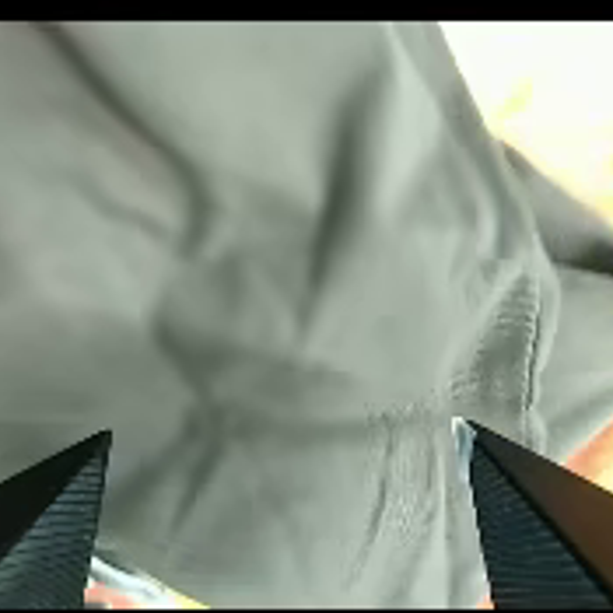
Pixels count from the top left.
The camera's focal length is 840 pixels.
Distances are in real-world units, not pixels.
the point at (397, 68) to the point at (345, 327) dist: 5.8 centimeters
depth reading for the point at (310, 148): 17.2 centimeters
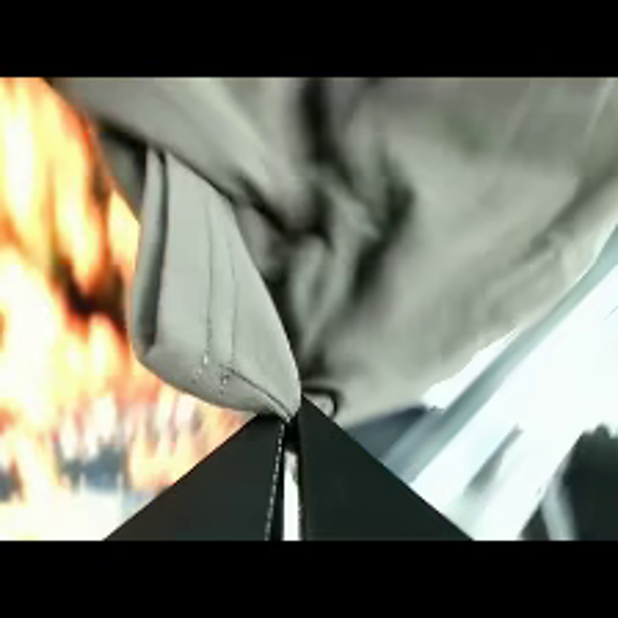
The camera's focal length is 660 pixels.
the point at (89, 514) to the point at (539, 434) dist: 44.5 centimeters
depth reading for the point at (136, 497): 36.0 centimeters
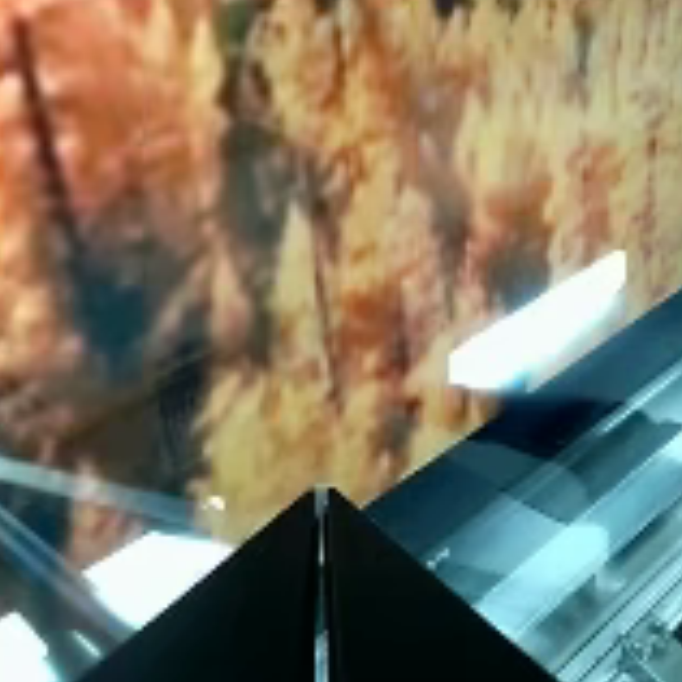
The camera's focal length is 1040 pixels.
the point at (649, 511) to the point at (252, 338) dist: 29.9 centimeters
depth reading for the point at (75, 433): 29.8 centimeters
